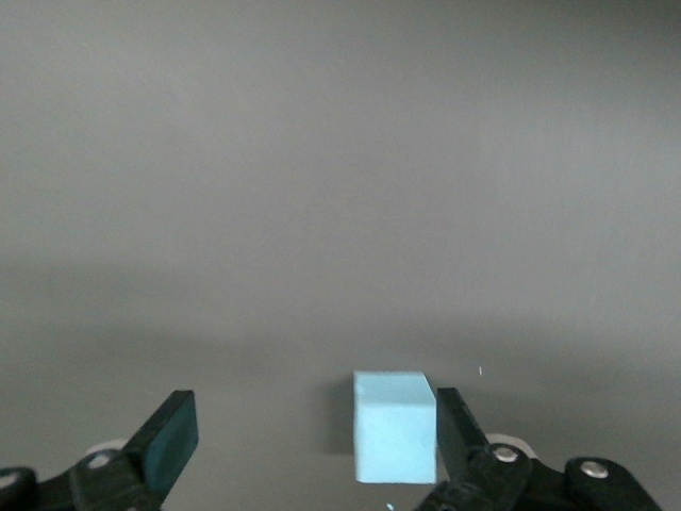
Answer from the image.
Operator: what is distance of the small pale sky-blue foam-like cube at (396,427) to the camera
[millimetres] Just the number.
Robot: 298
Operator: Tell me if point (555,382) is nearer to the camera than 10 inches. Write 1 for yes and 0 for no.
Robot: 0
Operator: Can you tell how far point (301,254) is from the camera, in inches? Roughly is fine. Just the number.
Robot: 13
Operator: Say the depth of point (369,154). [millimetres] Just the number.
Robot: 328
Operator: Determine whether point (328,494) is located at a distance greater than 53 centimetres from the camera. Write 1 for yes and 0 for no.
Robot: 0
